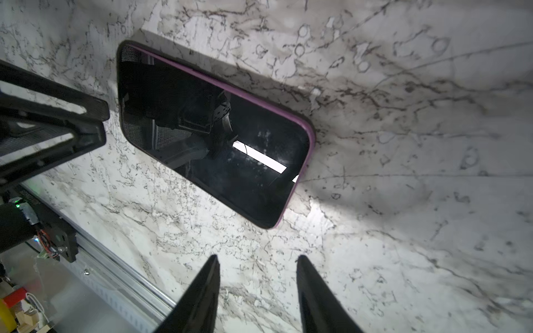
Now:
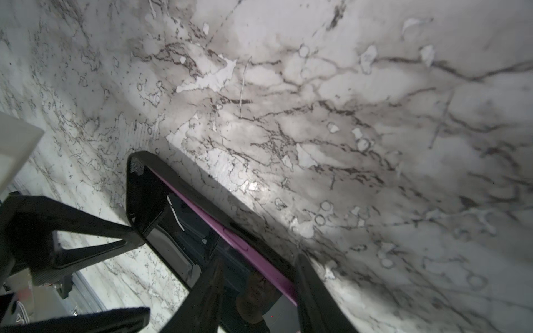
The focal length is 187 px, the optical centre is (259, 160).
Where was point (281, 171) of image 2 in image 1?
[258, 12]
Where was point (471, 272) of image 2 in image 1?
[434, 38]
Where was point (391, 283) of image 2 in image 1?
[369, 85]
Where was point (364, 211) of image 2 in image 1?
[338, 19]
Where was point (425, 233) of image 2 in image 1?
[393, 16]
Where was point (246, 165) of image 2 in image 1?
[223, 22]
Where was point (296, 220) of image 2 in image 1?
[278, 61]
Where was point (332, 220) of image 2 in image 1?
[311, 45]
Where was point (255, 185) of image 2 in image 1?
[235, 41]
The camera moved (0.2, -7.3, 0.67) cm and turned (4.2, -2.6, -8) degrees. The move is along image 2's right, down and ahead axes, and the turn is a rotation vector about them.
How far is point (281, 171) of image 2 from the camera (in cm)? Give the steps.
Match in image 1: (258, 12)
Lens distortion: small, but non-square pixels can throw off triangulation
Estimated depth ≈ 10.0 cm
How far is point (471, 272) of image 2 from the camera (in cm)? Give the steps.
Match in image 1: (434, 38)
Lens distortion: small, but non-square pixels can throw off triangulation
Estimated depth ≈ 7.2 cm
